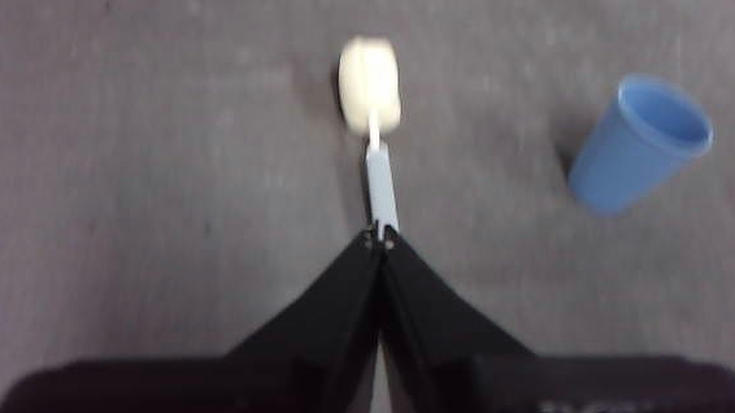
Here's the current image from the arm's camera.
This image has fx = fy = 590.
1. Does nudging the brush handle located at [378, 169] toward the left edge of the picture mean closing in on the cup located at [652, 130] sideways? Answer in JSON.
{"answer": "no"}
2. To make the brush handle located at [378, 169] bump the cup located at [652, 130] by a sideways shove, should the shove go leftward or rightward, as the camera sees it? Answer in JSON.
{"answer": "rightward"}
